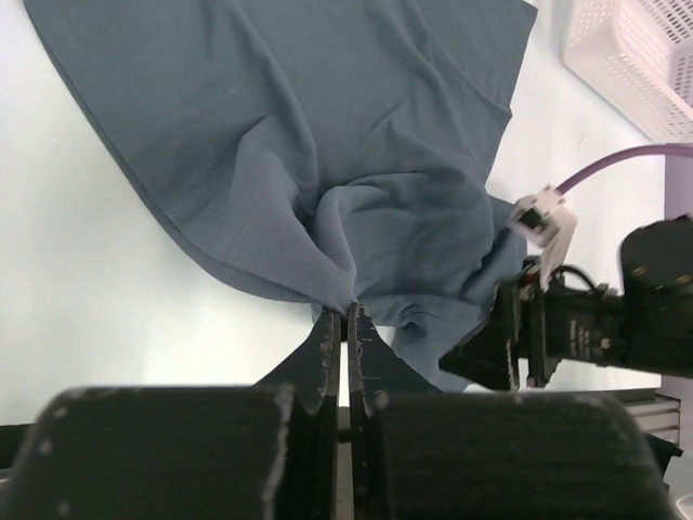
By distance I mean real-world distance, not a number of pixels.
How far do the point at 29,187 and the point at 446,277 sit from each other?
1.349 ft

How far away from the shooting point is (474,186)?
1.681 feet

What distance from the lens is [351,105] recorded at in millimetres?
464

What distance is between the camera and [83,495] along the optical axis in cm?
3.0

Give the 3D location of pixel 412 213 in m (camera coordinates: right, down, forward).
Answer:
(0.075, -0.050, 0.489)

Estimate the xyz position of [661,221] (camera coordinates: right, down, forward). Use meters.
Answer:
(0.207, -0.023, 0.275)

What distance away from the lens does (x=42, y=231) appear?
336 millimetres

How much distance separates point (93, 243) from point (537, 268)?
36.6cm

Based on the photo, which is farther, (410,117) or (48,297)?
(410,117)

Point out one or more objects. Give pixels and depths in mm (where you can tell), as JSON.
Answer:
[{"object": "basket", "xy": [638, 54]}, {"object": "cloth", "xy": [325, 141], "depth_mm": 451}]

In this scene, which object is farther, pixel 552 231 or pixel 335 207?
pixel 335 207

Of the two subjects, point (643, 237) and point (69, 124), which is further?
point (69, 124)

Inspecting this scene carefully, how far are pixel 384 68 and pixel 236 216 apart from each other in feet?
0.840

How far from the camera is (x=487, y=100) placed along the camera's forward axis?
0.557m

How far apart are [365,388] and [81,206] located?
1.173 feet

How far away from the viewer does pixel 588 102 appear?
66.6 cm

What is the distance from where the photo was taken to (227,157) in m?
0.398

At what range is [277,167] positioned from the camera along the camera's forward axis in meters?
0.403
